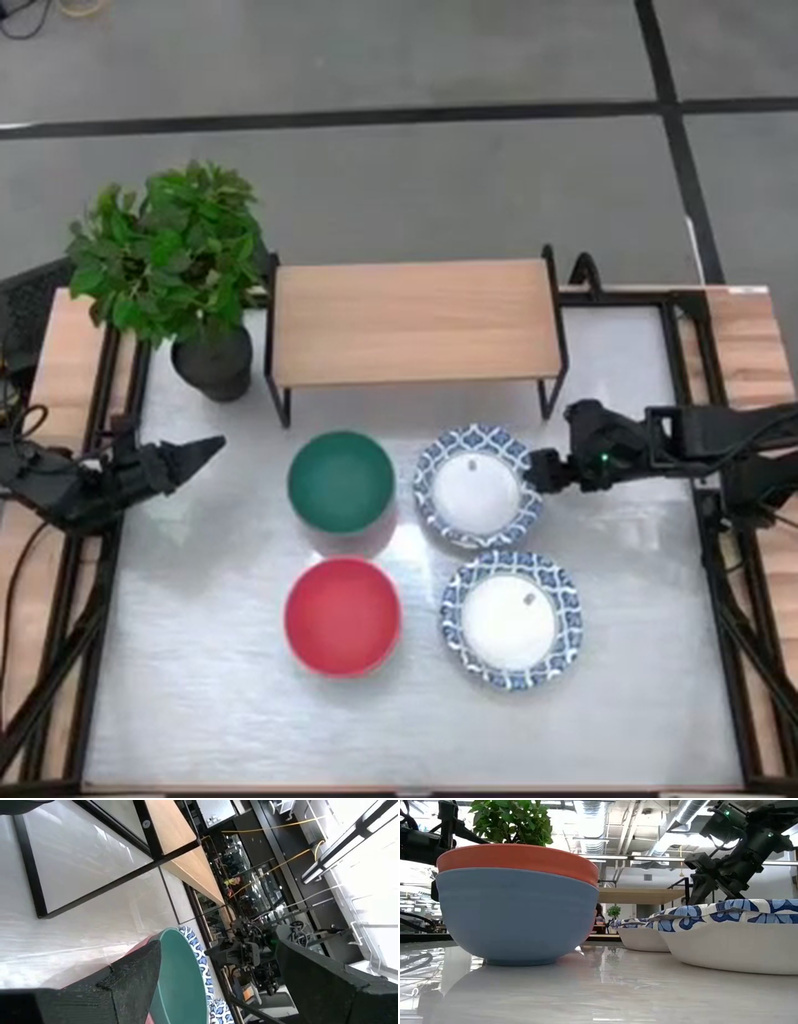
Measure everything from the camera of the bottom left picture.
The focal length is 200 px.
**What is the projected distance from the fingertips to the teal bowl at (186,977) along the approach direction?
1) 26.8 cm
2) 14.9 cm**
2

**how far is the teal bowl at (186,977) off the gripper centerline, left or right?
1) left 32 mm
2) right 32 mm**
1

